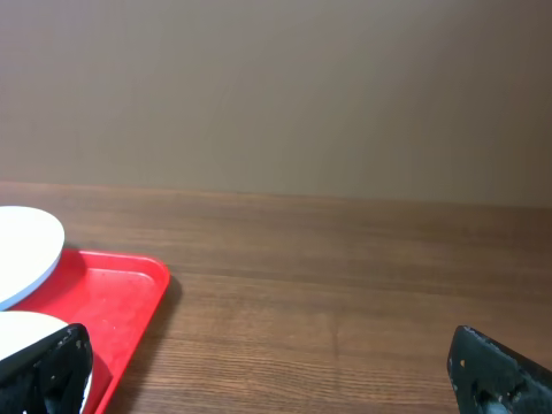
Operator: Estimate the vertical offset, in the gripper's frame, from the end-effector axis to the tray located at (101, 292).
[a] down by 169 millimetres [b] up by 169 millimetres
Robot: [a] down by 169 millimetres
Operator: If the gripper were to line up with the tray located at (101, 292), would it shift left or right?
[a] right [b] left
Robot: [b] left
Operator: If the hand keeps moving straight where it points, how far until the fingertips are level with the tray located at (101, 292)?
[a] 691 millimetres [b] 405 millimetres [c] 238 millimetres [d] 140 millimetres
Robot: [c] 238 millimetres
